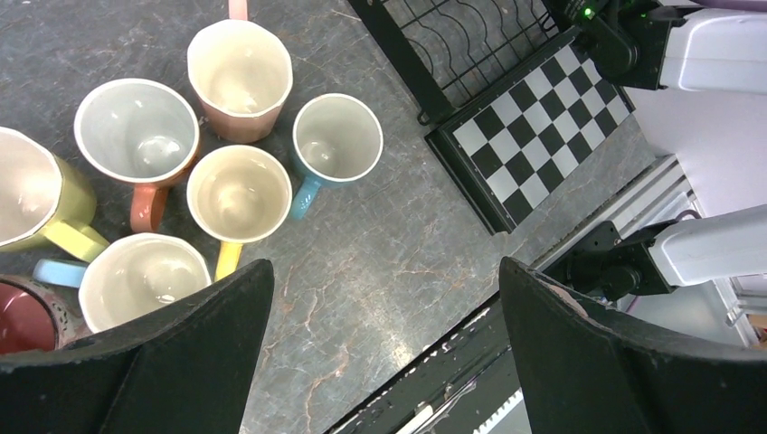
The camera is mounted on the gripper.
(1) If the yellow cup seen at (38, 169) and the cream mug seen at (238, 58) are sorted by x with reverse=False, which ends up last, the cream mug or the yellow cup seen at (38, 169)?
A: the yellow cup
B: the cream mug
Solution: B
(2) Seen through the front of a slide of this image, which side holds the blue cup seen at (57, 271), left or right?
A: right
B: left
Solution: B
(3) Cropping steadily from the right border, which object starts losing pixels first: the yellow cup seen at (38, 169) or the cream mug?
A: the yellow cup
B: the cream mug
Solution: B
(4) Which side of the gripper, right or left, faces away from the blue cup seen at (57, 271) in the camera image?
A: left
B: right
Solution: B
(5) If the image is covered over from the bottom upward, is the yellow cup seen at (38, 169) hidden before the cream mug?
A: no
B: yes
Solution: B
